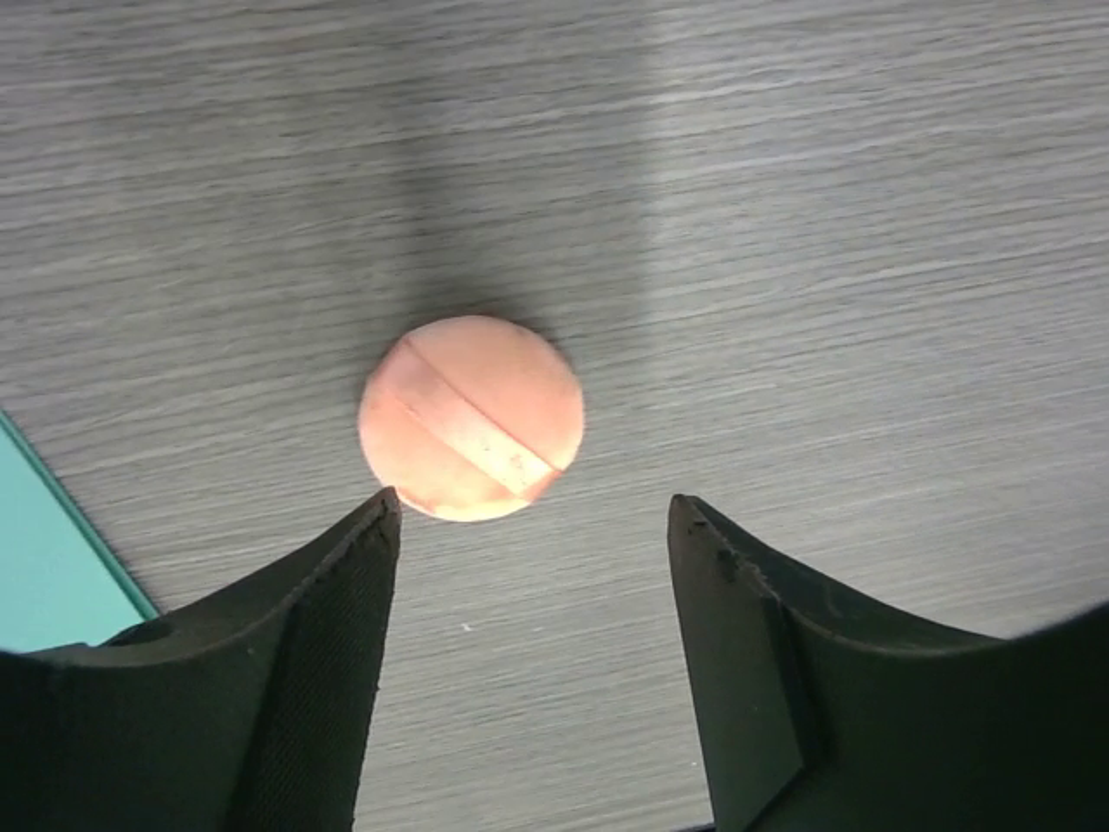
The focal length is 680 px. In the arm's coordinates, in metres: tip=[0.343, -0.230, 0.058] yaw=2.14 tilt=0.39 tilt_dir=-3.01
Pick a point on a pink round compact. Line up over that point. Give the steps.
Pink round compact: at (472, 418)
Spot straight below the gripper: (521, 435)
Offset right in the image ≈ -0.013 m
Offset up in the image ≈ 0.006 m
Image right, in the arm's axes = (cos(yaw), sin(yaw)) = (cos(2.14), sin(2.14)) = (-0.539, 0.842)
Image up, in the arm's axes = (-sin(yaw), cos(yaw)) = (-0.842, -0.539)
Move = offset right × image right + offset up × image up = -0.013 × (-0.539, 0.842) + 0.006 × (-0.842, -0.539) = (0.002, -0.014) m
New position = tip + move = (0.343, -0.230) + (0.002, -0.014) = (0.345, -0.244) m
Distance to move = √(0.002² + (-0.014)²) = 0.014 m
Lined up before the move (within 0.02 m)? 0.014 < 0.02, so yes
